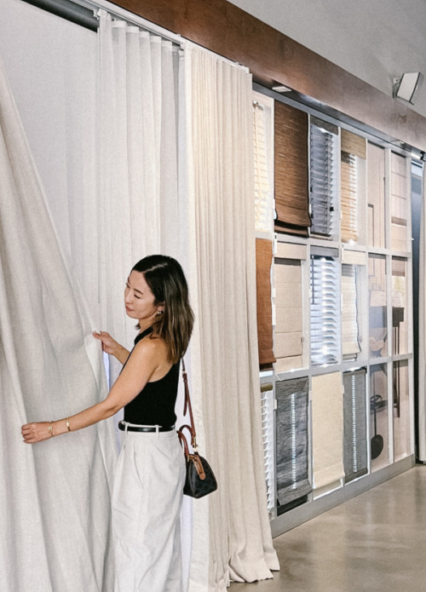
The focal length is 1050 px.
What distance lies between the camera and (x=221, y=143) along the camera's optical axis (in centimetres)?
558

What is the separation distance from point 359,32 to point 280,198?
2320mm

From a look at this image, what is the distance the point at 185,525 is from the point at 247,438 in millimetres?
660

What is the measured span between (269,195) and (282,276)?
22.6 inches

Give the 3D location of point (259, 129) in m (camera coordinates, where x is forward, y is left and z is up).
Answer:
(6.50, -0.28, 1.02)

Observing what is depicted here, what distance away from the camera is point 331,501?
7696 millimetres

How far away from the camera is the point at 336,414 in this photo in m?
7.78

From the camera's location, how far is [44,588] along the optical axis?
12.2 ft

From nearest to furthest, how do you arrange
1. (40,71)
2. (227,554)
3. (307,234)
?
(40,71), (227,554), (307,234)

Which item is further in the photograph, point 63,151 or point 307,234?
point 307,234

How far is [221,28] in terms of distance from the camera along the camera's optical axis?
558 centimetres

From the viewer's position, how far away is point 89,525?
410 cm

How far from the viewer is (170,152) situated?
517 cm

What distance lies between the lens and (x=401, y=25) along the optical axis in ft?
31.6

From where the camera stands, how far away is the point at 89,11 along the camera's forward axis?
14.9ft

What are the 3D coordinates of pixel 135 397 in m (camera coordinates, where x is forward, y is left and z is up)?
(3.63, 0.27, -0.35)

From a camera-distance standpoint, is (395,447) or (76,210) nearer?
(76,210)

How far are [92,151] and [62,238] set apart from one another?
1.45 ft

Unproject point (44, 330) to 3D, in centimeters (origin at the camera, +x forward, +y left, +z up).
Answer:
(389, 63, -13)

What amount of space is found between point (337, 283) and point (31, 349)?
4373 mm

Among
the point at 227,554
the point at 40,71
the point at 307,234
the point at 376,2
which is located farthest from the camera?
the point at 376,2

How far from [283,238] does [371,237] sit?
2.08 meters

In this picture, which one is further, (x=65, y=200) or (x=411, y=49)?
(x=411, y=49)
